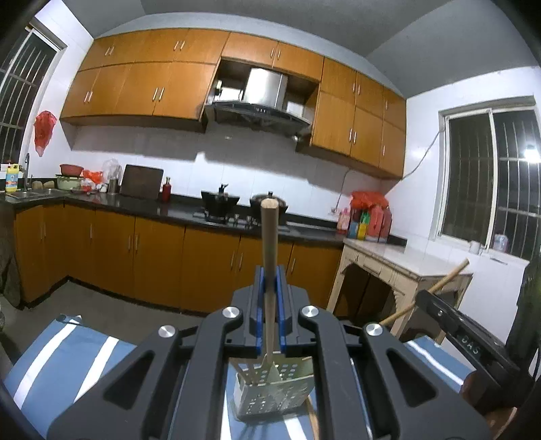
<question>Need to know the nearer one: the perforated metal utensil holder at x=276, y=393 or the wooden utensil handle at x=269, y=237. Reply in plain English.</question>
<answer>Looking at the perforated metal utensil holder at x=276, y=393 and the wooden utensil handle at x=269, y=237, what sits nearer the lens is the wooden utensil handle.</answer>
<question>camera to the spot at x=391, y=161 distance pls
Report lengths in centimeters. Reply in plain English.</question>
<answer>Looking through the camera, the spot at x=391, y=161 is about 183.0 cm away.</answer>
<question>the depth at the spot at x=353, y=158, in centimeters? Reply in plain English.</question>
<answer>The distance between the lens and the spot at x=353, y=158 is 174.7 cm.</answer>
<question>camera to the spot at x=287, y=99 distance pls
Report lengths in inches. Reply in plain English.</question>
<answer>In camera coordinates, the spot at x=287, y=99 has a depth of 74.7 in.</answer>
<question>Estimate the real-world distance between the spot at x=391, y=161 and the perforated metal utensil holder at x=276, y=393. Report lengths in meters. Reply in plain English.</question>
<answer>The straight-line distance between the spot at x=391, y=161 and the perforated metal utensil holder at x=276, y=393 is 2.209 m.</answer>
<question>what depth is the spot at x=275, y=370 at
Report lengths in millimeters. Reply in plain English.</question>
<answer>The range from the camera to the spot at x=275, y=370 is 287 mm.</answer>
